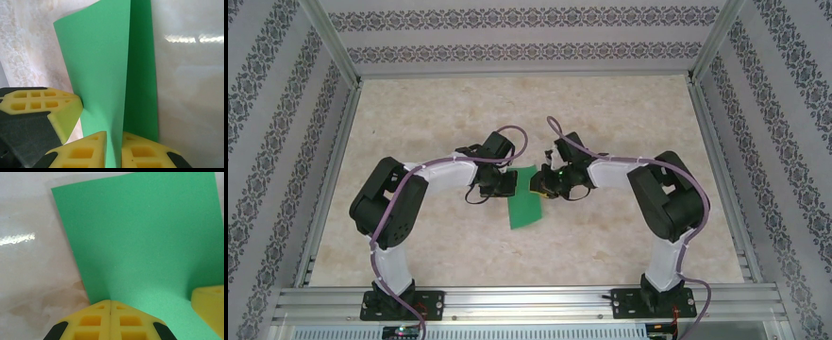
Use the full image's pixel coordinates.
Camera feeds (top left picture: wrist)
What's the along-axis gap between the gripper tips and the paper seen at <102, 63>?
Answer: 0.016 m along the approach axis.
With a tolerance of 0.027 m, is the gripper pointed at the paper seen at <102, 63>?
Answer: No
